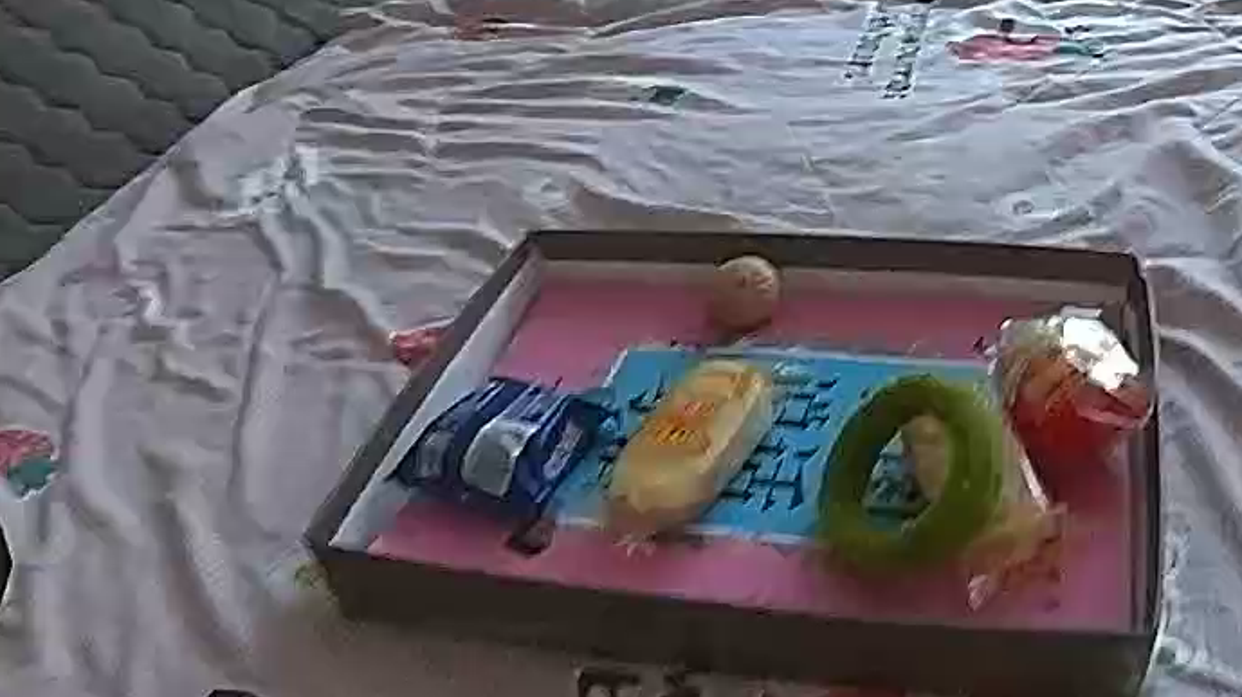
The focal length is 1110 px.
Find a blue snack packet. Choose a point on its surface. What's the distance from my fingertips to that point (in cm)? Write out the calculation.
Where the fingertips would meet: at (770, 683), depth ≈ 12.9 cm
Blue snack packet: at (496, 456), depth ≈ 43.1 cm
Ahead = object depth - fingertip depth = 43.1 - 12.9 = 30.2 cm
Right of the fingertips ≈ -10.6 cm
Down from the fingertips ≈ -0.6 cm
Distance = √(ahead² + right² + down²) = √(30.2² + (-10.6)² + (-0.6)²) = 32.0 cm
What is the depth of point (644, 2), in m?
0.923
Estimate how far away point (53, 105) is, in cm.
75.8
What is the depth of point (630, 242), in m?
0.558
